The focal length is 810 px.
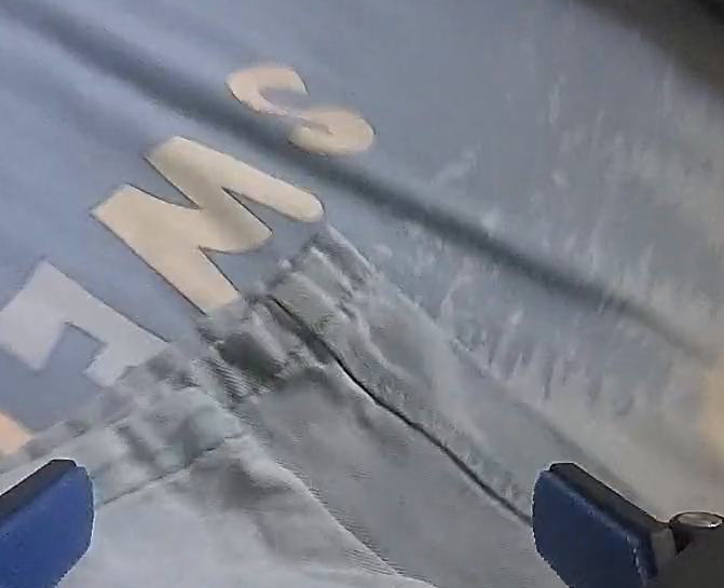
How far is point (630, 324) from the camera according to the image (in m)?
0.269

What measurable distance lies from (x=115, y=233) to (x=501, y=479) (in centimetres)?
12.8

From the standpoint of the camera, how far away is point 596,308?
0.268 m

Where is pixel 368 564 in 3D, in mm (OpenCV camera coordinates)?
(2, 66, 192)

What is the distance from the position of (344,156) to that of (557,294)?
0.084 metres

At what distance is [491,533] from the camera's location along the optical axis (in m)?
0.208

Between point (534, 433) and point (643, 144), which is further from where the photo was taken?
point (643, 144)

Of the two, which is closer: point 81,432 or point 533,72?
point 81,432

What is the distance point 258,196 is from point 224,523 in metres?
0.105

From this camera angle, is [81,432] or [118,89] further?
[118,89]

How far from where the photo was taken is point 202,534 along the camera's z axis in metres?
0.183

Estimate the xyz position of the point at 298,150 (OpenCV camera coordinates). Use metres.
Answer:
(-0.021, -0.047, 0.265)

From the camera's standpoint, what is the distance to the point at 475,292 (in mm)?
254

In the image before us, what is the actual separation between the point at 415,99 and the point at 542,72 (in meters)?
0.075

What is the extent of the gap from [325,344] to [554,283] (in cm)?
8.7

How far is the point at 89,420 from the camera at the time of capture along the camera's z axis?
18.9cm

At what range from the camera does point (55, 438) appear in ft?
0.598

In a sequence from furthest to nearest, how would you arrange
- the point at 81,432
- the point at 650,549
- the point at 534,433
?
the point at 534,433, the point at 81,432, the point at 650,549

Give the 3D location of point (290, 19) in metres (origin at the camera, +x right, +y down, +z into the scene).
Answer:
(-0.027, -0.106, 0.302)

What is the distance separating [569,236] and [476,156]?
4.4 cm

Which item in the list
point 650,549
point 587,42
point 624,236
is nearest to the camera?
point 650,549

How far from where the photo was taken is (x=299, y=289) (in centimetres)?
23.3

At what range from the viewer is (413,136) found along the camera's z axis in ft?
0.937
